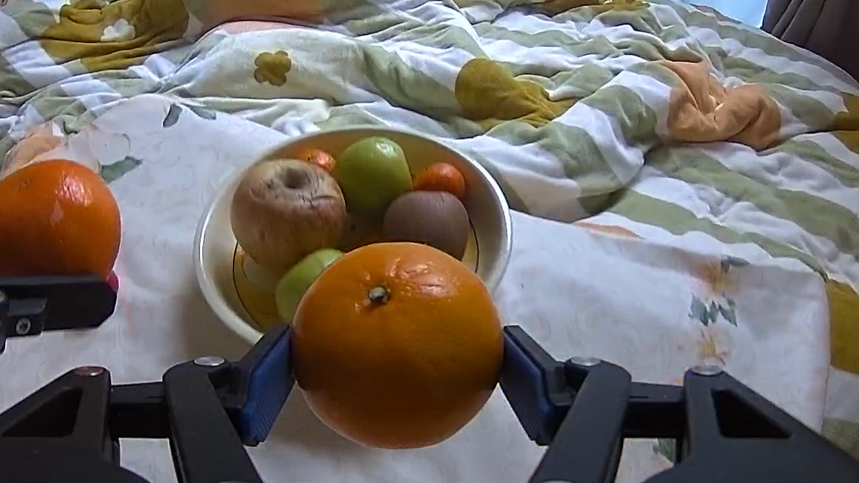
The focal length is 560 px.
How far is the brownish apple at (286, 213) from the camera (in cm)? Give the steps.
Actual span ≈ 6.7 cm
Edges: (233, 229), (343, 196)
Span in the image = √((343 - 233)² + (229 - 196)²) = 115 px
Distance = focal length × actual span / span in the image = 560 × 6.7 / 115 = 32.6 cm
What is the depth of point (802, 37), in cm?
98.3
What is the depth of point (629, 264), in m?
0.348
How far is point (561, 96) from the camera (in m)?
0.782
